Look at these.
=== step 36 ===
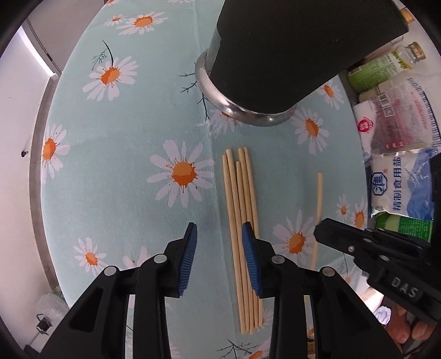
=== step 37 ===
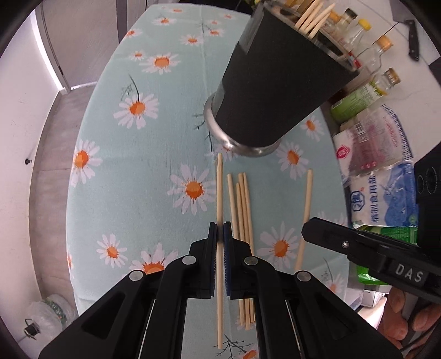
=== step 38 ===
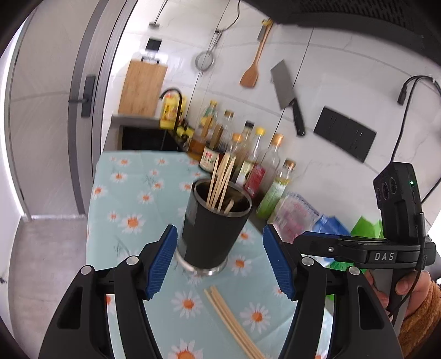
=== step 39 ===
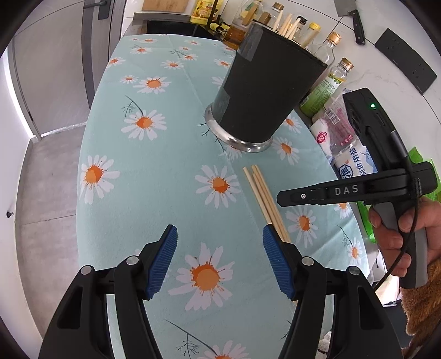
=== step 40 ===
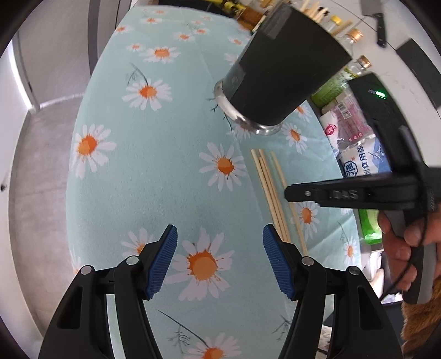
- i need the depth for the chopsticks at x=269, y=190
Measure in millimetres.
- About 195 mm
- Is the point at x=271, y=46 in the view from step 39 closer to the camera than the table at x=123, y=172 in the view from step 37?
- Yes
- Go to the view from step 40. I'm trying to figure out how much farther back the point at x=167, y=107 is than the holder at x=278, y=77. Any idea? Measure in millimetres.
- About 32 mm
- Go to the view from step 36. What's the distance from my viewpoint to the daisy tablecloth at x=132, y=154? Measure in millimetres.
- About 125 mm
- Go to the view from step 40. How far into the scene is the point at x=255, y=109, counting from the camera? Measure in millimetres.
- About 192 mm
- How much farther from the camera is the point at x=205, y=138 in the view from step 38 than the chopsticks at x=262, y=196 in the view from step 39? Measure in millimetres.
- 480 mm
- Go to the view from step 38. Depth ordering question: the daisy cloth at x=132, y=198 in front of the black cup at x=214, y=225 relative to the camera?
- No
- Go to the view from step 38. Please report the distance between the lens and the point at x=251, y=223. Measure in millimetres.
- About 493 mm
